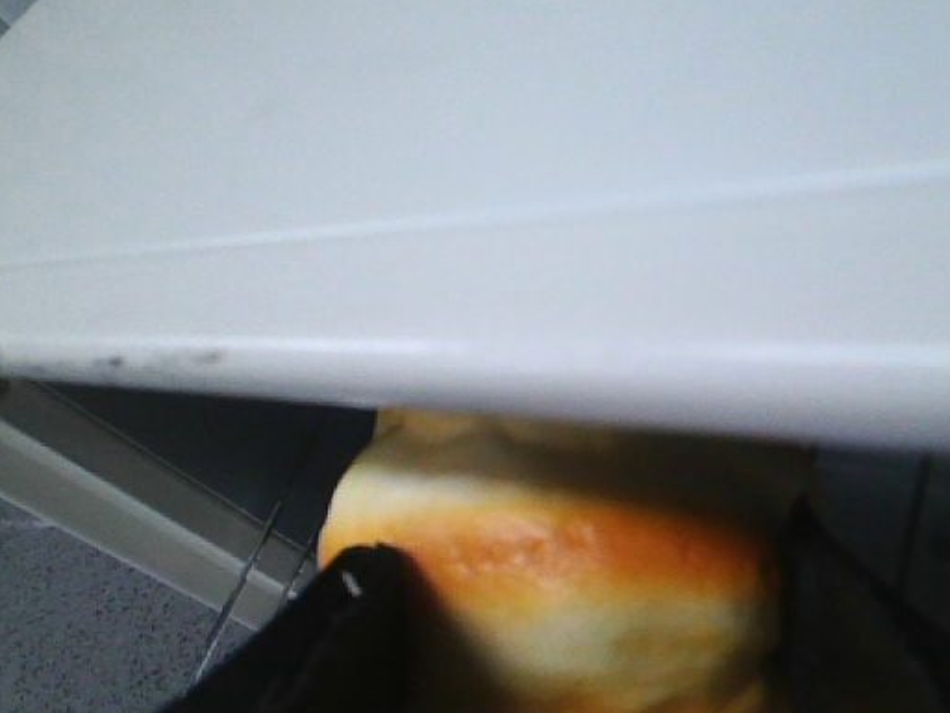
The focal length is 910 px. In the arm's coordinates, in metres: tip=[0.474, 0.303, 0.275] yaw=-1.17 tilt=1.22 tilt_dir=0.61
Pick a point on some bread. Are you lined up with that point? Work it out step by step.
Bread: at (597, 582)
Where the gripper would land if it went straight down: (592, 608)
Offset right in the picture: about 0.012 m
Offset up in the picture: about -0.012 m, after correcting for the viewing angle (in raw pixels, the point is above the landing spot)
Picture right, in the arm's axes = (cos(yaw), sin(yaw)) = (cos(-1.17), sin(-1.17)) = (0.390, -0.921)
Picture up, in the arm's axes = (-sin(yaw), cos(yaw)) = (0.921, 0.390)
Move = offset right * picture right + offset up * picture up = 0.012 * (0.390, -0.921) + (-0.012) * (0.921, 0.390) = (-0.006, -0.016) m
New position = tip + move = (0.474, 0.303) + (-0.006, -0.016) = (0.468, 0.287) m
Length of the move = sqrt((-0.006)^2 + (-0.016)^2) = 0.017 m
Lined up (within 0.02 m)? 0.017 < 0.02, so yes
